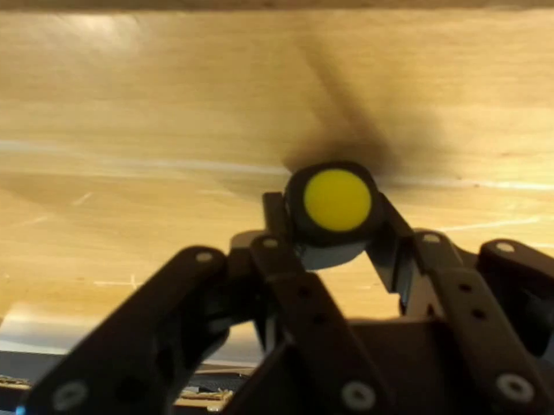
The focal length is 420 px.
pixel (x=27, y=21) / the black screwdriver at (x=336, y=206) distance: 4.1in
pixel (x=27, y=21) z distance from camera: 4.6in
lens-to-black screwdriver at (x=336, y=206) distance: 5.5in
larger camera distance pixel (x=534, y=231) or pixel (x=423, y=24): Pixel (x=534, y=231)
nearer the camera, pixel (x=3, y=45) or pixel (x=237, y=179): Pixel (x=3, y=45)
